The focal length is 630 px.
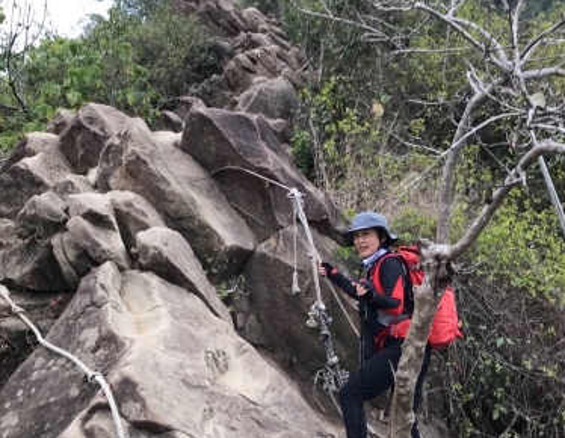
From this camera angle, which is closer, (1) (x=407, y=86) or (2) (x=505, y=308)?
(2) (x=505, y=308)

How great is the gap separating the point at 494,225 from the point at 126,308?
4.52 metres

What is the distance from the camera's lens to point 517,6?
197 inches

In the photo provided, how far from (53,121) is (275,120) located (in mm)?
3558

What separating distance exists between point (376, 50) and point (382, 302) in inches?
289

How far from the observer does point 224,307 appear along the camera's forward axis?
5578 mm

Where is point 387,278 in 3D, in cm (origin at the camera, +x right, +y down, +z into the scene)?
(68, 39, 419)

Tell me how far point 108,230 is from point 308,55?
774cm

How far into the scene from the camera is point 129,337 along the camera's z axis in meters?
4.04

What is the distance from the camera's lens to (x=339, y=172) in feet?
27.8

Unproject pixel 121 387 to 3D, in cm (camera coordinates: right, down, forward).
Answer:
(-91, 95, 344)

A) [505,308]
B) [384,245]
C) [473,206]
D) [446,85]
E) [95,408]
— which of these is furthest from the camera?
[446,85]

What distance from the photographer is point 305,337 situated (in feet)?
19.9

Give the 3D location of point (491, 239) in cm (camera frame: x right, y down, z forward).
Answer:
(223, 23, 698)

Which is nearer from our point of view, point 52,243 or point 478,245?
point 52,243

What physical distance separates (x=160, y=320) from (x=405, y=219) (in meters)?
3.61

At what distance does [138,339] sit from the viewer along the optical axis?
13.4ft

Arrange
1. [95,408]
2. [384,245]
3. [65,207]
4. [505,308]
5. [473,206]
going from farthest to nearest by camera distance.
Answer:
1. [473,206]
2. [505,308]
3. [65,207]
4. [384,245]
5. [95,408]

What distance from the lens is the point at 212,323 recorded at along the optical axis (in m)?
4.82

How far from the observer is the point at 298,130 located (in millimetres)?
9628

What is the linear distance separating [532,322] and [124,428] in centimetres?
497

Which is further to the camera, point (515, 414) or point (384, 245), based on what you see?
point (515, 414)

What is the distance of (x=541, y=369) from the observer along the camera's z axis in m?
6.40
